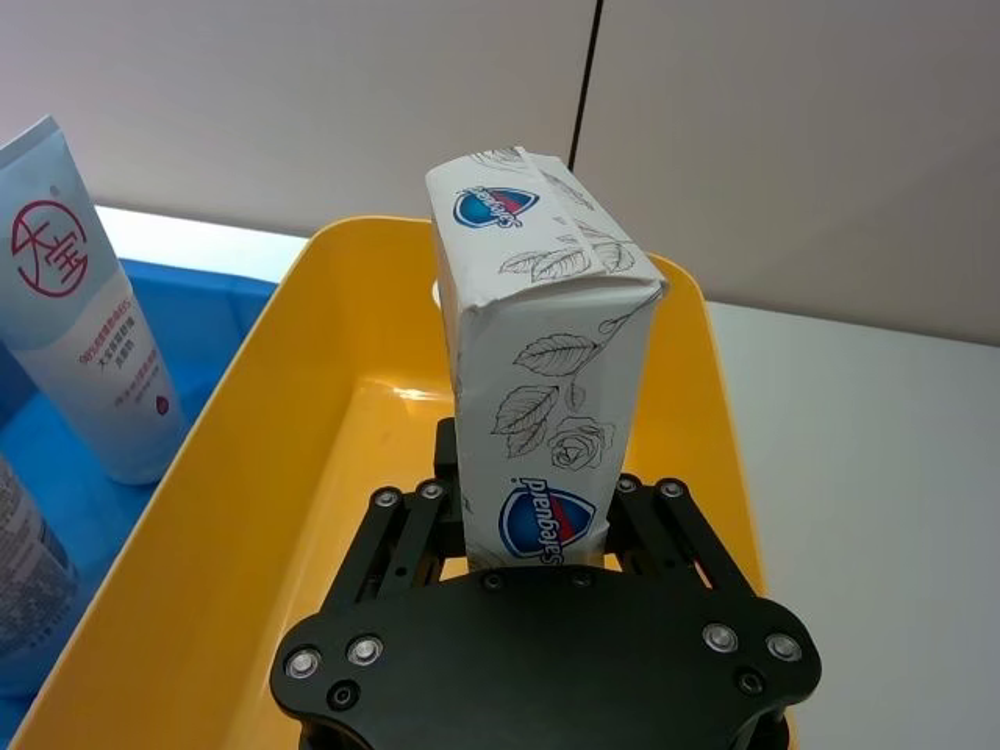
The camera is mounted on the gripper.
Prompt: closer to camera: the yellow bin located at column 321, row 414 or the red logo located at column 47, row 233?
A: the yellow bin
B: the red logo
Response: B: the red logo

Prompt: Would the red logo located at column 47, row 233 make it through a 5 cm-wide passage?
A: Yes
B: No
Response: A: Yes

